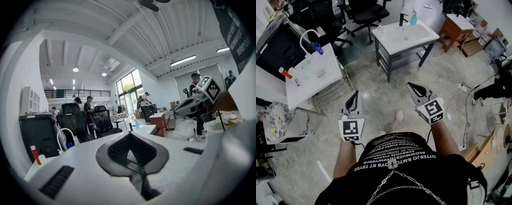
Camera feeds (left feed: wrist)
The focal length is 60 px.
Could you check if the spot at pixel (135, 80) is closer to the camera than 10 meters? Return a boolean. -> true
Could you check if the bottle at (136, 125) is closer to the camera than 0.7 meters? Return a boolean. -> false
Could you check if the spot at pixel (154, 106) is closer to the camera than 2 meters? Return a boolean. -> false
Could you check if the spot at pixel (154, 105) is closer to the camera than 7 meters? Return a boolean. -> true
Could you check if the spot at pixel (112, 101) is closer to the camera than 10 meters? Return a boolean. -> true
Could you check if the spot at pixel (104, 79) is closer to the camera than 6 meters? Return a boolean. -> false
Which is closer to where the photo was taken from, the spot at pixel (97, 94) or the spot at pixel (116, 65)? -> spot at pixel (116, 65)
